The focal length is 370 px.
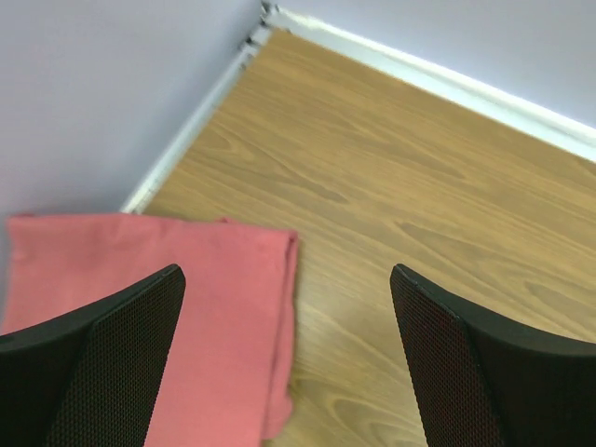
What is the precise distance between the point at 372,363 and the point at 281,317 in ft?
0.29

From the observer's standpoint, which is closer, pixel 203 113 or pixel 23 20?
pixel 23 20

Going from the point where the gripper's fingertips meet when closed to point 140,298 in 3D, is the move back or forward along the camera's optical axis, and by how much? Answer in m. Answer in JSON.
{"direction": "back", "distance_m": 0.039}

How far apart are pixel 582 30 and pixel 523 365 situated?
0.33 metres

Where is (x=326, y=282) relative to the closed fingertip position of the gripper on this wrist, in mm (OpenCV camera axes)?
(30, 31, 184)

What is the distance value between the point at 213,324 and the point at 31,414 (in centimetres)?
26.6

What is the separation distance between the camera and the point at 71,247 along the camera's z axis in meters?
0.32

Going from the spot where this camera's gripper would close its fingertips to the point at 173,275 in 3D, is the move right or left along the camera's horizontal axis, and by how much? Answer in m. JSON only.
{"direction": "left", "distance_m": 0.042}

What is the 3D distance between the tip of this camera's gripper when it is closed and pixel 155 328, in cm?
5.3

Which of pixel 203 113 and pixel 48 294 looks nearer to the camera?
pixel 48 294

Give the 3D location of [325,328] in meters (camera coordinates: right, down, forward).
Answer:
(0.022, 0.088, 0.321)

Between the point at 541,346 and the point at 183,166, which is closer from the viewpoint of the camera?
the point at 541,346

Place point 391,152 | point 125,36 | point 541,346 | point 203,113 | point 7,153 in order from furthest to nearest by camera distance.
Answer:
1. point 203,113
2. point 391,152
3. point 125,36
4. point 7,153
5. point 541,346

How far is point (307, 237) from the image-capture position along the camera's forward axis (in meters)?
0.35

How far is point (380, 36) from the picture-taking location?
0.39 meters

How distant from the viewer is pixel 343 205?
35.2 centimetres

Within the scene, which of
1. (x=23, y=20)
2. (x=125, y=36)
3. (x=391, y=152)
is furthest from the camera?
(x=391, y=152)

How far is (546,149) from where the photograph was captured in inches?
13.73

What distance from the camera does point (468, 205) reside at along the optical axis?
0.34 meters

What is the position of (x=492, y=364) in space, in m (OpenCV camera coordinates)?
(0.038, 0.027, 0.071)

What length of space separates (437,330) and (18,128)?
0.32 meters

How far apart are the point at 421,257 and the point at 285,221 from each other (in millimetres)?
131

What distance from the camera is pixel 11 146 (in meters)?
0.27

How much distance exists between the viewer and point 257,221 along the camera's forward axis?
0.36 metres

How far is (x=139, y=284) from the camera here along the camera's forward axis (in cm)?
12.0

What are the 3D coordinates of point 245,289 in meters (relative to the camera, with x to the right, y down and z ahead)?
(-0.050, 0.055, 0.329)

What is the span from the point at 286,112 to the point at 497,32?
0.21m
